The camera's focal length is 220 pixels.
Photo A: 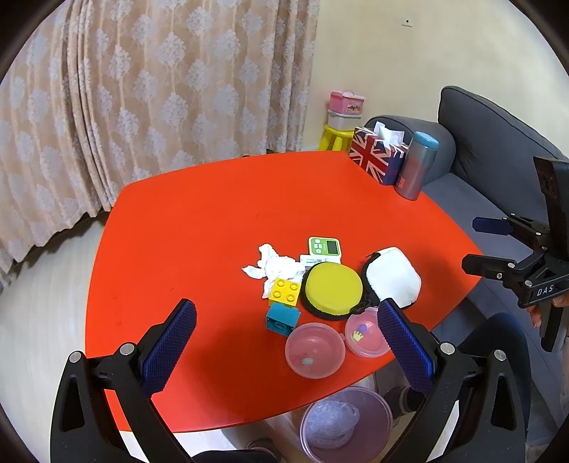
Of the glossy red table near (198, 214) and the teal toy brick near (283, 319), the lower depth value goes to the teal toy brick.
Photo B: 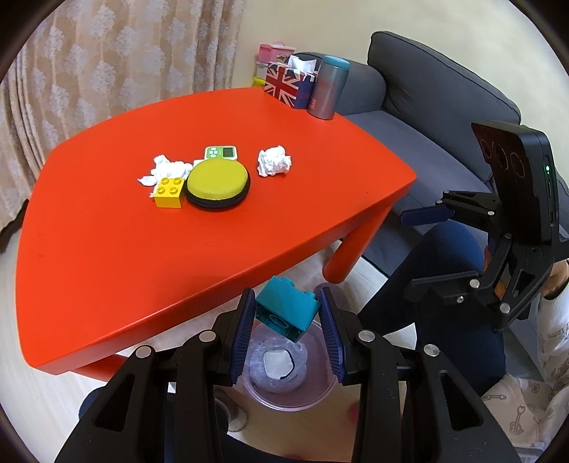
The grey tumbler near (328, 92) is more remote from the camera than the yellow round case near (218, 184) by 18.1 cm.
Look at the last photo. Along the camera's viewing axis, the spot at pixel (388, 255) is 75.1 cm out.
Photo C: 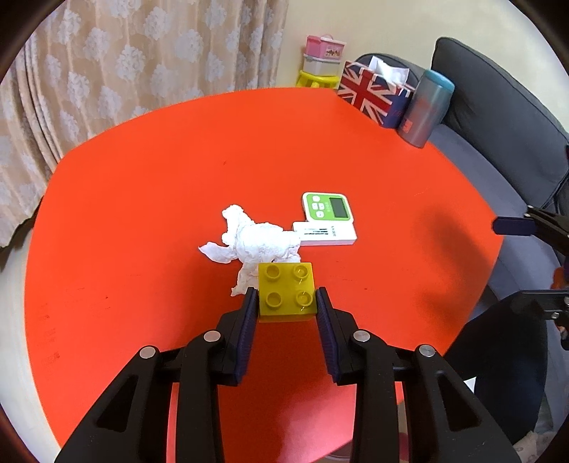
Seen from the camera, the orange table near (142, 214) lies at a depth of 18.4 cm.
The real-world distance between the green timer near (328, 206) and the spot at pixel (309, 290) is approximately 11.4 cm.
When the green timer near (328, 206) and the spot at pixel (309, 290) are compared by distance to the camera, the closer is the spot at pixel (309, 290).
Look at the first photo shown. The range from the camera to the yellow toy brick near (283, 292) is 24.8 cm.
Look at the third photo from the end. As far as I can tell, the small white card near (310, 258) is 30.2 cm from the camera.
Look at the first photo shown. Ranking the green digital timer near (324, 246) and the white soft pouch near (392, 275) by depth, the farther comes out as the green digital timer.
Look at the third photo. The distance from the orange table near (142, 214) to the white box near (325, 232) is 18.0 cm.
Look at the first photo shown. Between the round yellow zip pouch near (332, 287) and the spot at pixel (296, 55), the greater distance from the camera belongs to the spot at pixel (296, 55).
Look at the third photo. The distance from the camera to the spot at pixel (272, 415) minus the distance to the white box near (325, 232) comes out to -7.8 cm.
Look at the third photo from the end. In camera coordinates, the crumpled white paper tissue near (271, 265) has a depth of 27.6 cm.
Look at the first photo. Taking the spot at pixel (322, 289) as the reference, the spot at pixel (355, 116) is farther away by 110.0 cm.
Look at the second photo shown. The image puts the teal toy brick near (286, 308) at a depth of 11.0 cm.
